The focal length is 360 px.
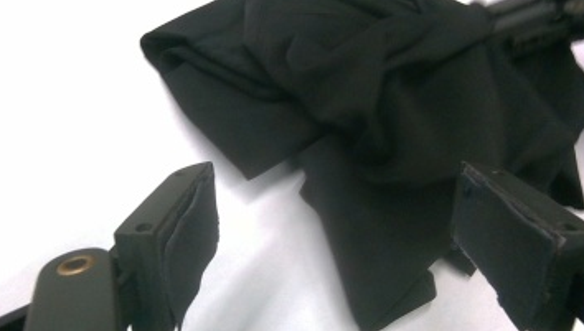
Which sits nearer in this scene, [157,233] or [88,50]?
[157,233]

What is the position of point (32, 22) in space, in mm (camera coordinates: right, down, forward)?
(-153, -85, 212)

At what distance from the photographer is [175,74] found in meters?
0.20

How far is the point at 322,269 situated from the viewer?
0.16 metres

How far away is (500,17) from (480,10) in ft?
0.04

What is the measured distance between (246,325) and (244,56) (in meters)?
0.14

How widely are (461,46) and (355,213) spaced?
0.321 feet

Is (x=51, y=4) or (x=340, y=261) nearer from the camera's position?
(x=340, y=261)

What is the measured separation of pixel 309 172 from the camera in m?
0.17

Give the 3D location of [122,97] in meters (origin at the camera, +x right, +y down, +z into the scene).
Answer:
(-0.090, -0.036, 0.192)

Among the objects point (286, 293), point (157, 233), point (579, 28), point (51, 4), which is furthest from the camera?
point (51, 4)

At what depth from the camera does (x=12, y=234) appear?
0.471 feet

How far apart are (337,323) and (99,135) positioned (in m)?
0.14

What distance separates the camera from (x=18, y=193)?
15.3cm

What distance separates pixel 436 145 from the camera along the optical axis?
0.17m

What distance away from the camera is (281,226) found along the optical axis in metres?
0.17

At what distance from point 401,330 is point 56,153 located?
0.564 ft

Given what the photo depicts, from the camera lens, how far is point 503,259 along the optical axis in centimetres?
7.6

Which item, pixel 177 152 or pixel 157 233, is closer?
pixel 157 233

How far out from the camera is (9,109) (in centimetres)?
17.6

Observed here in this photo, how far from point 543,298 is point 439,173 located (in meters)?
0.10

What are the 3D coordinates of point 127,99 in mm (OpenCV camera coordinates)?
(-87, -35, 192)

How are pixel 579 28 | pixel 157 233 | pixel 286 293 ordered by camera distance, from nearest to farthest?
pixel 157 233
pixel 286 293
pixel 579 28
